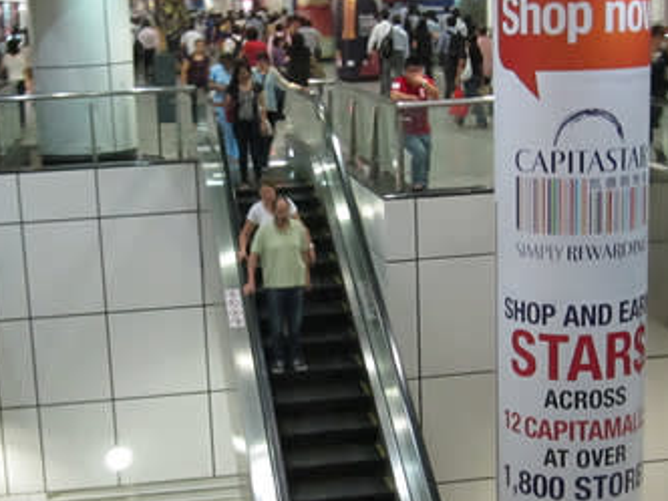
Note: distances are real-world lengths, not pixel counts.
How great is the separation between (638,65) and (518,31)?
2.40 ft

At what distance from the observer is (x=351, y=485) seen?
10149 millimetres

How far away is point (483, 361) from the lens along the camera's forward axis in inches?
435

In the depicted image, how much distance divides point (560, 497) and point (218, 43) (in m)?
27.1

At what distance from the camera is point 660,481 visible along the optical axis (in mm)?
12299

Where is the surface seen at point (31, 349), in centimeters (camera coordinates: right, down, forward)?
(-327, 107, 1329)

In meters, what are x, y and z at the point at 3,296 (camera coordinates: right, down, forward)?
(-3.52, 0.49, 13.08)

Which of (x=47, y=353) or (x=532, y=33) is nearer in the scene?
(x=532, y=33)

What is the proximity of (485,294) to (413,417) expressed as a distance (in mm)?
1557

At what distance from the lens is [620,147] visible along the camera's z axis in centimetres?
734

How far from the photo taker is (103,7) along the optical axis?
14.7m

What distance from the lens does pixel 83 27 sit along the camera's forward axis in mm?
14631

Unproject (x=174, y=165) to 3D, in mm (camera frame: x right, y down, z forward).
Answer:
(-1699, -897, 13128)

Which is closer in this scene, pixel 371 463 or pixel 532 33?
pixel 532 33

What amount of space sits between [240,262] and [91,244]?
7.77 ft

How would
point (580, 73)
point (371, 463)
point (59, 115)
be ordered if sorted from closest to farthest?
point (580, 73)
point (371, 463)
point (59, 115)

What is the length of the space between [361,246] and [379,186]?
0.73 m

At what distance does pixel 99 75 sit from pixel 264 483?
6842 millimetres

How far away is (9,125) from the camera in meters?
12.8

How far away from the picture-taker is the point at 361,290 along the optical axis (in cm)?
1122

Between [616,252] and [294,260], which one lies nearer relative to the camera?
[616,252]

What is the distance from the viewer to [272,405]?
10.3 m

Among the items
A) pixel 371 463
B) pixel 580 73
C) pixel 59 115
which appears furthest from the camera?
pixel 59 115
